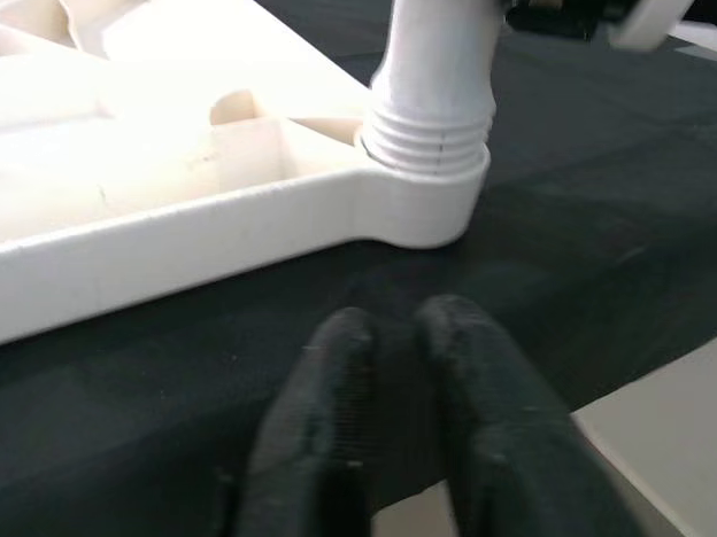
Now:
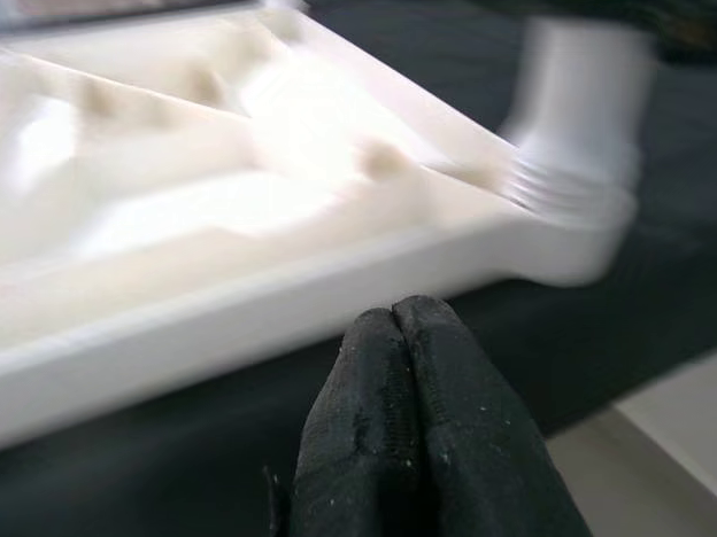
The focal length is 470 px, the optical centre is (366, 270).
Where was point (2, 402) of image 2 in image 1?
out of view
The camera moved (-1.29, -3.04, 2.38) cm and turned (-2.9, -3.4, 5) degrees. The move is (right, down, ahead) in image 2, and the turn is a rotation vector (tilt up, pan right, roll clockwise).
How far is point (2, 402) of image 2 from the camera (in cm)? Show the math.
In image 1: out of view, so can't triangulate
Depth ≈ 13.7 cm
